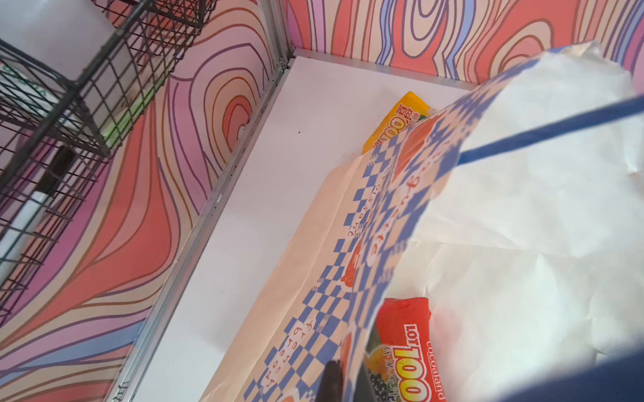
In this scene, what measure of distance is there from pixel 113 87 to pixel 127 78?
14 millimetres

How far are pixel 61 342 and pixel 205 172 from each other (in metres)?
0.279

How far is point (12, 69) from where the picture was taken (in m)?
0.139

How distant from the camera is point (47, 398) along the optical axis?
334 mm

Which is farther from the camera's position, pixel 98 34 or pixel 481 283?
pixel 481 283

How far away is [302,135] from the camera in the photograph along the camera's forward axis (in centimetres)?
51.0

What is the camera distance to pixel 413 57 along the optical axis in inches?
21.71

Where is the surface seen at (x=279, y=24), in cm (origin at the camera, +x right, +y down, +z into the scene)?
(-8.1, -32.0, 58.0)

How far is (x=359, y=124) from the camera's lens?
509mm

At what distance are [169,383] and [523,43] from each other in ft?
2.308

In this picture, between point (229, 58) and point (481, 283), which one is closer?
point (481, 283)

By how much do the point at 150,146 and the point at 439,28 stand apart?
487 mm

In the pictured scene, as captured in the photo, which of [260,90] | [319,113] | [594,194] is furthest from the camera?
[260,90]

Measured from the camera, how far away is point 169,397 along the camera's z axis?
1.164 ft

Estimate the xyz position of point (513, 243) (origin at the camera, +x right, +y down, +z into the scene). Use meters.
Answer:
(0.156, 0.032, 0.221)

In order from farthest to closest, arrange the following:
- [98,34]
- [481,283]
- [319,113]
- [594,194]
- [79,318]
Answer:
[319,113], [79,318], [481,283], [594,194], [98,34]

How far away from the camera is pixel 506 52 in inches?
19.06

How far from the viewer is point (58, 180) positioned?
187mm

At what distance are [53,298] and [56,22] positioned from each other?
0.301 meters

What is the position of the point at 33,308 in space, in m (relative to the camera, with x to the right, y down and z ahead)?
(-0.293, 0.103, 0.302)

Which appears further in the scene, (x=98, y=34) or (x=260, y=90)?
(x=260, y=90)

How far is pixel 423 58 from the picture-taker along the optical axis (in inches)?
21.51

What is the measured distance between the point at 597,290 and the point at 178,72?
1.657ft
